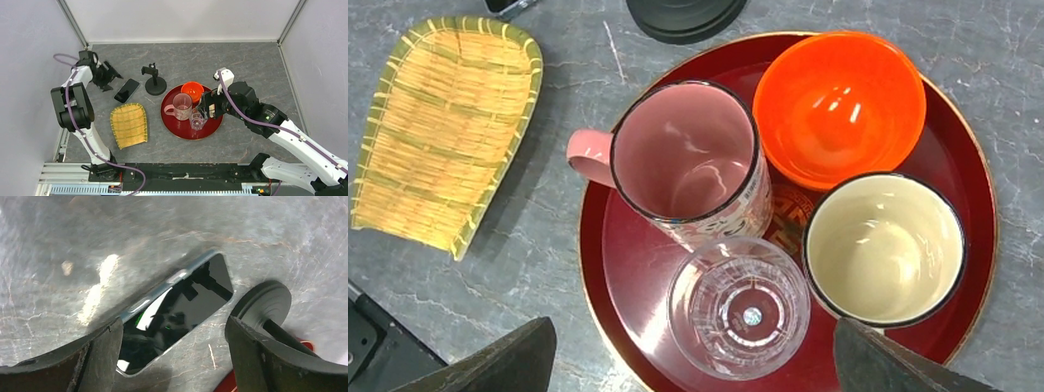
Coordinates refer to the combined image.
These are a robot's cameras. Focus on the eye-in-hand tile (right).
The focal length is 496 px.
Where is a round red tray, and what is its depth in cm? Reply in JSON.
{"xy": [636, 297], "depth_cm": 39.2}
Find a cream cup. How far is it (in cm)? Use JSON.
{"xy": [883, 247], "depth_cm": 34.8}
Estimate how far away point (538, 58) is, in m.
0.416
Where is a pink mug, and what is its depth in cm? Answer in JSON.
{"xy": [683, 165], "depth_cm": 36.8}
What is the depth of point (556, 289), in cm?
41.6
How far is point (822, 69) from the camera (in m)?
0.346
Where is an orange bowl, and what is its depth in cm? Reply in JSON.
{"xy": [838, 108], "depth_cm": 34.9}
